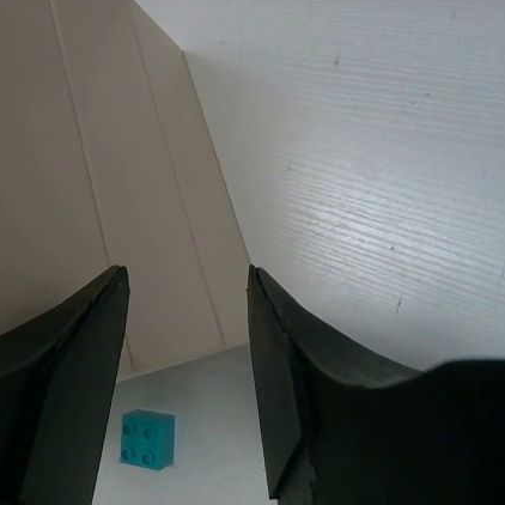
How much is the width of the teal-blue lego at (147, 430)? Use a full sentence. Answer: The real-world width of the teal-blue lego at (147, 430) is close to 3.6 cm.
